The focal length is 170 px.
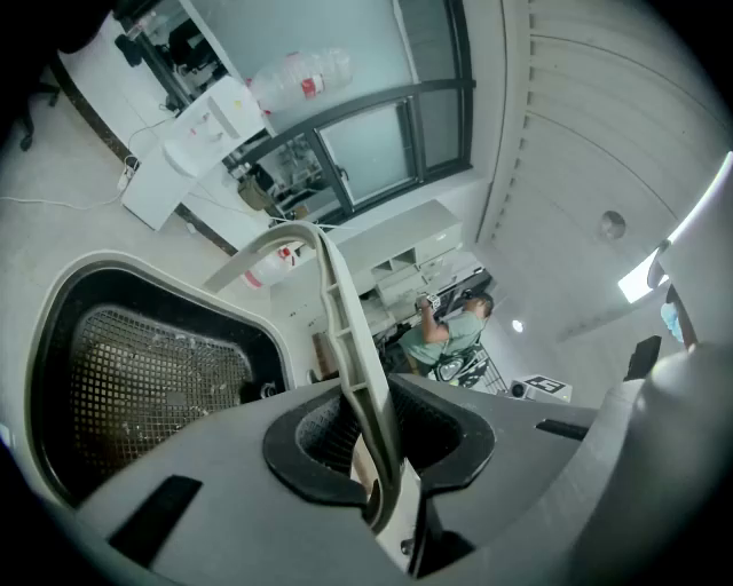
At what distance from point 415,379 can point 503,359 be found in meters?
4.179

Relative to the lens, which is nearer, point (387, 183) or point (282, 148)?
point (282, 148)

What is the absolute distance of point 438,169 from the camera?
5.187 feet

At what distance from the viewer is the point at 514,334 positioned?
2.723m

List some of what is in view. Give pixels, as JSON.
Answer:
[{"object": "mesh basket", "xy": [149, 383]}, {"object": "thin handle", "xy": [344, 332]}]

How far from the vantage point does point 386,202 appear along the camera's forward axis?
5.348 ft

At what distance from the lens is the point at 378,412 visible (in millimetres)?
78

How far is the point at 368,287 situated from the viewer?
156.8 centimetres

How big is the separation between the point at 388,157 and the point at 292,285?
1.492 metres

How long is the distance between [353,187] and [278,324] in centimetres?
146.3

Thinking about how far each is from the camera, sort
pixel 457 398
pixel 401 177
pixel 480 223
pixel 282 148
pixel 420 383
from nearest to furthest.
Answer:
pixel 457 398 → pixel 420 383 → pixel 282 148 → pixel 401 177 → pixel 480 223

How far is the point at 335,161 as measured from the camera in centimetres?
123.8

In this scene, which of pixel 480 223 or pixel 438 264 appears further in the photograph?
pixel 480 223

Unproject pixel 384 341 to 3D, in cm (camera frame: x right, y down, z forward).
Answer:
(15.6, 51.9, 174.9)

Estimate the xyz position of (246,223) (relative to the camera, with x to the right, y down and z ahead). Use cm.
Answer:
(-90.7, -50.6, 107.5)

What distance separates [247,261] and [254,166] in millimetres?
1710

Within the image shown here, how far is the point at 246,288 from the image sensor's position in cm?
109.7

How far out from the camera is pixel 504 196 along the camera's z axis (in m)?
1.606
